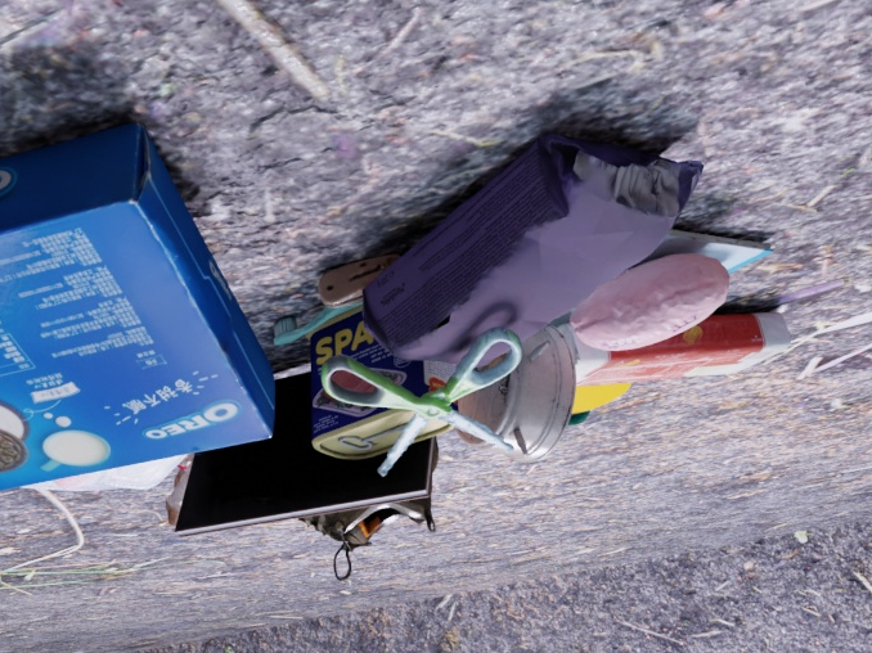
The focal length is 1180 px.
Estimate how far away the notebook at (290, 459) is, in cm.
90.2
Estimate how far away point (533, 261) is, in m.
0.661
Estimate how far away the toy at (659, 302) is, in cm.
80.3
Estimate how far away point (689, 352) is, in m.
0.924
